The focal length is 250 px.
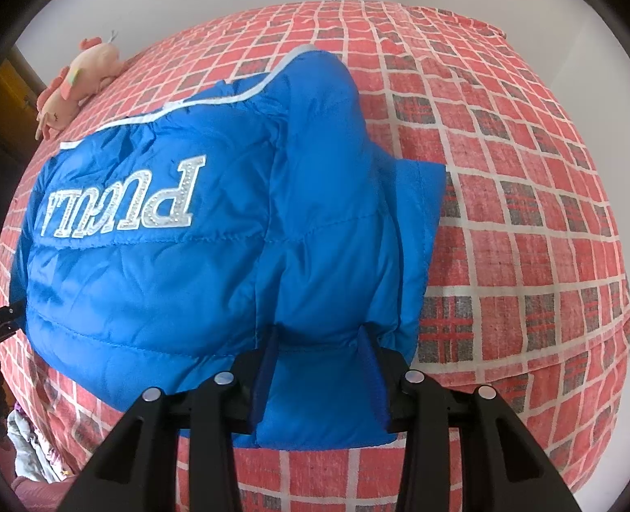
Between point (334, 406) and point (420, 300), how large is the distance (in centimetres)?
7.0

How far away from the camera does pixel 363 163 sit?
0.423 ft

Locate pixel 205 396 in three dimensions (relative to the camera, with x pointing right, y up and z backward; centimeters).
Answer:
(-3.4, -4.3, -6.3)

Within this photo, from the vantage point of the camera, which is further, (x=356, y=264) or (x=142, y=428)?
(x=356, y=264)

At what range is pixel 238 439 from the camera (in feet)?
0.344

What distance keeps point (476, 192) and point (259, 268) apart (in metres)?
0.177

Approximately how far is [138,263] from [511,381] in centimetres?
27.1

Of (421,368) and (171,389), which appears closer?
(171,389)

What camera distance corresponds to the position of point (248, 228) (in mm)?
135

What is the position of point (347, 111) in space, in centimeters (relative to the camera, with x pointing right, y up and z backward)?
(2.0, 9.1, -13.9)

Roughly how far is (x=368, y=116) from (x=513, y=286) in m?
0.192

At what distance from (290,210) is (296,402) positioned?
0.101 meters

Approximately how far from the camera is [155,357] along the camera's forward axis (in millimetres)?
120

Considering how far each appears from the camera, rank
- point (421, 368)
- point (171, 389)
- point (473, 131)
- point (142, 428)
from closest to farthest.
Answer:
point (142, 428), point (171, 389), point (421, 368), point (473, 131)

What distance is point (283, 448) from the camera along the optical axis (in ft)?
0.349

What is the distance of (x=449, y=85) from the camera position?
21.5 centimetres

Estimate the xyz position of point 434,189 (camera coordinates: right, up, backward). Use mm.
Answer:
(70, 39, -131)

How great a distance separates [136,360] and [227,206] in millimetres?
114

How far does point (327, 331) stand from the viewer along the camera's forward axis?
0.392ft

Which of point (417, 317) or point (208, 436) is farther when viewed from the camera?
point (417, 317)

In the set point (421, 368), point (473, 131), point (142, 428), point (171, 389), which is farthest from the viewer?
point (473, 131)

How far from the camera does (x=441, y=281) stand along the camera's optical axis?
0.502ft

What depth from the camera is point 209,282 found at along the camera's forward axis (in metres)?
0.123
